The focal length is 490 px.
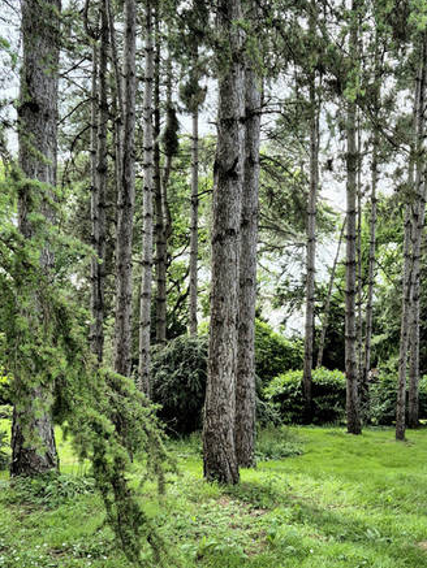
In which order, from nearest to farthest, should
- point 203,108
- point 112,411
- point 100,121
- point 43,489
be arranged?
point 112,411, point 43,489, point 100,121, point 203,108

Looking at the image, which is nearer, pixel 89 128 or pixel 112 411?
pixel 112 411

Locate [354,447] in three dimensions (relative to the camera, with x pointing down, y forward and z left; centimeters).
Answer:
(319, 897, -275)

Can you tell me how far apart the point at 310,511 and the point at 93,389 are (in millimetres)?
3399

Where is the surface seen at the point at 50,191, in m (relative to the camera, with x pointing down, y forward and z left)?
(-0.36, 2.21, 0.66)

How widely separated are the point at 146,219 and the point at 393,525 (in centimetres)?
607

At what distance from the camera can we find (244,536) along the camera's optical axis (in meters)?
3.83

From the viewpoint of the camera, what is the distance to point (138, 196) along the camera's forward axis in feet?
48.3

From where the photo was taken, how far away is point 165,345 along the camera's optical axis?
418 inches

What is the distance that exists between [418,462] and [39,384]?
763cm

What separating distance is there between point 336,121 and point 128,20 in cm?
554

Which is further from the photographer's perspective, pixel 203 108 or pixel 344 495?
pixel 203 108

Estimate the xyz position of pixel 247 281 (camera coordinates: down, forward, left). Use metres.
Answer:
(0.00, 7.23, -0.53)

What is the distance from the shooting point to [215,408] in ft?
17.9

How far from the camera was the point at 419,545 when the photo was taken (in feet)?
12.5

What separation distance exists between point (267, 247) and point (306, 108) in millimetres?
10757

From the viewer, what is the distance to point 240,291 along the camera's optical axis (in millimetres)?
7301

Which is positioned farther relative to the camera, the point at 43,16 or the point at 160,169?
the point at 160,169

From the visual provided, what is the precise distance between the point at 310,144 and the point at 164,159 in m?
4.85

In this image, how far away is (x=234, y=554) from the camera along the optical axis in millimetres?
3467

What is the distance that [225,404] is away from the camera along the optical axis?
548 centimetres

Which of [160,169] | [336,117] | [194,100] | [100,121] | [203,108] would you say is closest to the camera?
[336,117]

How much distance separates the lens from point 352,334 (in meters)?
10.8
